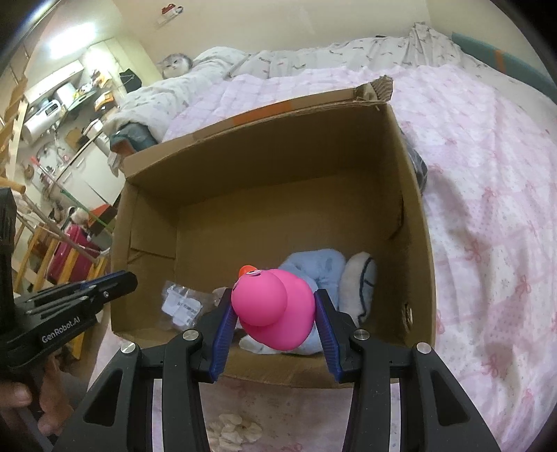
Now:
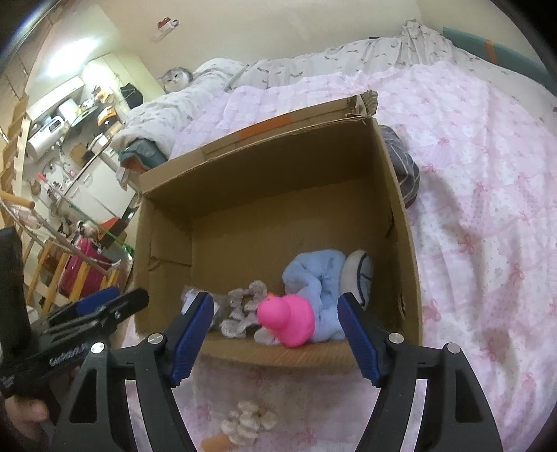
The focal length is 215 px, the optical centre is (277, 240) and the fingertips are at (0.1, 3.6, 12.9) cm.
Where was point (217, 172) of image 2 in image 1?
[207, 156]
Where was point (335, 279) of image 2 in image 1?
[333, 283]
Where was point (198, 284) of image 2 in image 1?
[181, 280]
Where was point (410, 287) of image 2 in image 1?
[423, 298]
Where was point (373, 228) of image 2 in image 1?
[378, 229]
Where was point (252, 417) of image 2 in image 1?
[235, 430]
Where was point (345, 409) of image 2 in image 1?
[337, 426]
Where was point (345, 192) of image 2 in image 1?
[347, 186]
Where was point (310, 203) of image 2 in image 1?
[308, 196]
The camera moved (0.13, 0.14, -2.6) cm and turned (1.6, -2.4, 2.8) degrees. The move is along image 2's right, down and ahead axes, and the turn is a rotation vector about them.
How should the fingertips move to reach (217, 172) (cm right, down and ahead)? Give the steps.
Same point in image 1: (207, 156)
Lens distortion: small
Without the rotation = (207, 156) rotated by (-1.6, 2.4, -2.8) degrees = (214, 167)
Shift in y = 167 - 172 = -5 px, too small to triangulate
Depth by eye ≈ 21.8 cm
Right of the camera ≈ -6.5 cm
Down from the camera ≈ -7.4 cm
Offset = (right, down, depth) - fingertips = (-6.5, -7.4, 21.8) - (0.1, 3.6, 12.9) = (-6.6, -11.0, 8.9) cm
Between the fingers? no
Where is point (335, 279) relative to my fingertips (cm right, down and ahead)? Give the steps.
Same point in image 1: (333, 283)
Lens distortion: small
Without the rotation = (333, 283) rotated by (-1.6, 2.4, -2.8) degrees = (345, 287)
Shift in x = 345 - 335 = 10 px
Pixels from centre = 345 - 277 = 68 px
Depth = (focal length · move right - pixels from centre · move ahead) / shift = (215 · 0.13 - 68 · (-2.6)) / 10 = (27.95 - (-176.8)) / 10 = 204.75 / 10 = 20.5 cm
Right of the camera ≈ 5.8 cm
Down from the camera ≈ 3.8 cm
Offset = (right, down, depth) - fingertips = (5.8, 3.8, 20.5) - (0.1, 3.6, 12.9) = (5.7, 0.2, 7.6) cm
Between the fingers? no
